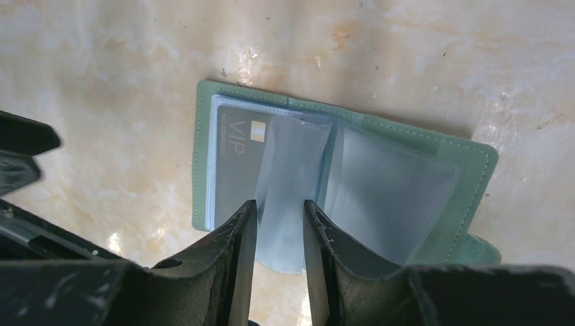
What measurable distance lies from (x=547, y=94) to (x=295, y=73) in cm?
11.3

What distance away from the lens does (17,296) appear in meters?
0.031

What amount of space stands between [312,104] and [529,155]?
104 mm

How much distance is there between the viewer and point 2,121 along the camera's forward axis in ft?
0.477

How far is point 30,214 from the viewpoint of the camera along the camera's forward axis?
29.8 centimetres

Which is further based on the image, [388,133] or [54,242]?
[54,242]

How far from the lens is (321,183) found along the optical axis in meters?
0.162

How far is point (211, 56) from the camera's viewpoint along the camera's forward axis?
0.173 metres

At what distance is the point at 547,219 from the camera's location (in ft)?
0.445

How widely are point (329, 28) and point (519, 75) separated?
0.284ft

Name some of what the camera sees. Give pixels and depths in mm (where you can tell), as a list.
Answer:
- grey-green card holder [201, 170]: 200 mm
- raised clear sleeve [288, 163]
- dark credit card [234, 159]: 175 mm

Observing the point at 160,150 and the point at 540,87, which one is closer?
the point at 540,87

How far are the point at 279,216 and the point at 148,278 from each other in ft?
0.422

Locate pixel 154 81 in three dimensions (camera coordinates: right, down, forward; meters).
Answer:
(-0.089, -0.055, 0.193)

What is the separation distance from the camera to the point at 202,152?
19.6 cm

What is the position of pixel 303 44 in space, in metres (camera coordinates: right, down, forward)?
(0.008, -0.063, 0.152)

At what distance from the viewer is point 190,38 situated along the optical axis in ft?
0.573

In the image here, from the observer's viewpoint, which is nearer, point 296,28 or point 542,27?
point 542,27
